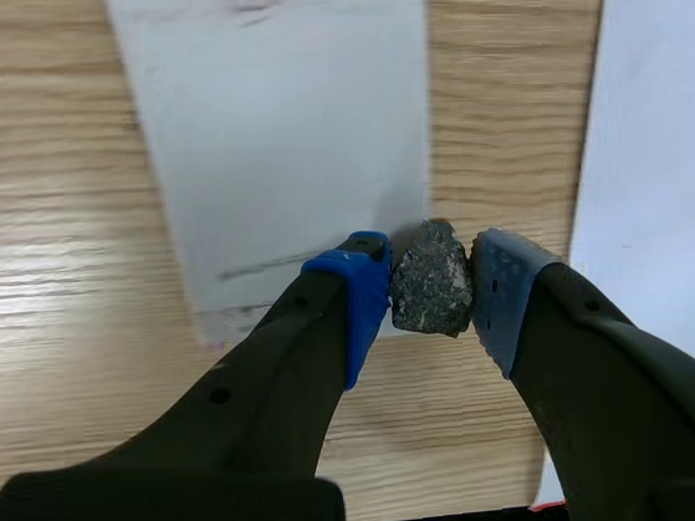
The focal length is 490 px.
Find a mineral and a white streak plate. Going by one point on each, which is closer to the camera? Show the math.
Mineral: at (432, 277), depth ≈ 12.7 cm
White streak plate: at (272, 118), depth ≈ 10.3 cm
Depths: 10.3 < 12.7
Closer: white streak plate
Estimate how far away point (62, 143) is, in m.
0.112
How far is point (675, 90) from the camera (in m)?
0.121
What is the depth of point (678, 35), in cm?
11.5
